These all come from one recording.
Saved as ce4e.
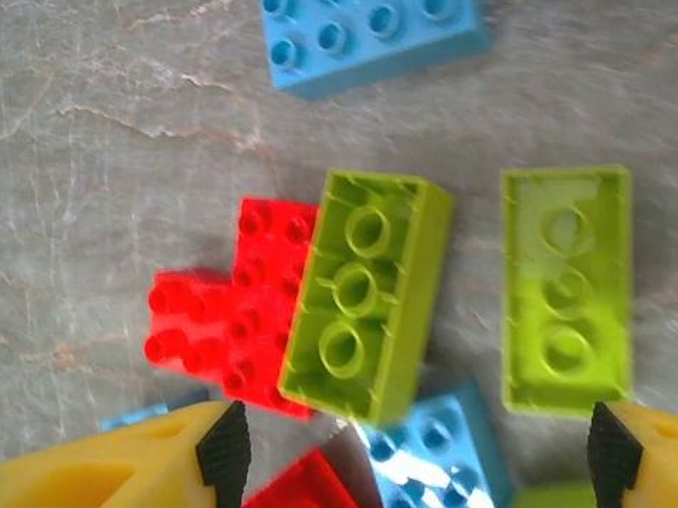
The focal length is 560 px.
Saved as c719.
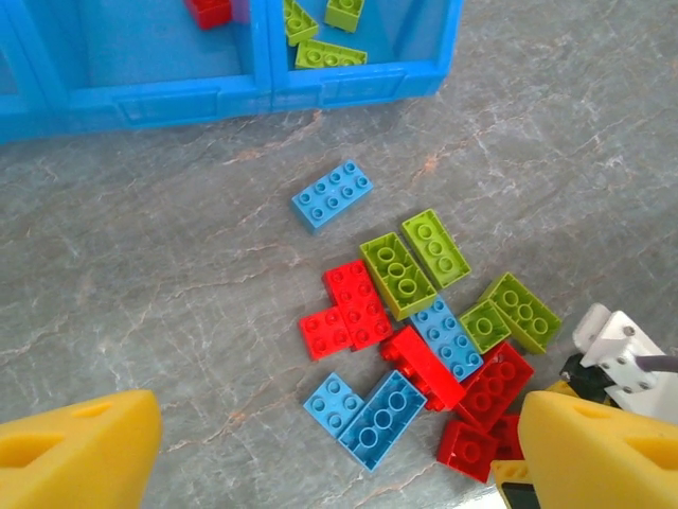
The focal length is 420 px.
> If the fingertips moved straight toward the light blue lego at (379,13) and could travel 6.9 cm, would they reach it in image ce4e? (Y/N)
N
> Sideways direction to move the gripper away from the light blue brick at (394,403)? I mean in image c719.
left
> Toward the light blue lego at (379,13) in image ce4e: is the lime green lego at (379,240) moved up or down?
up
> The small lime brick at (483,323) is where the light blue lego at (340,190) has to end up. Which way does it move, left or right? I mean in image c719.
right
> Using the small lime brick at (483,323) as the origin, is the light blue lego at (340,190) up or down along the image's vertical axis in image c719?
up
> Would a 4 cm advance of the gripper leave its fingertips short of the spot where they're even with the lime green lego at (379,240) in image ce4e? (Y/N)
Y
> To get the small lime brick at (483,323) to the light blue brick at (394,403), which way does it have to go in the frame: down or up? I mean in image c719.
down
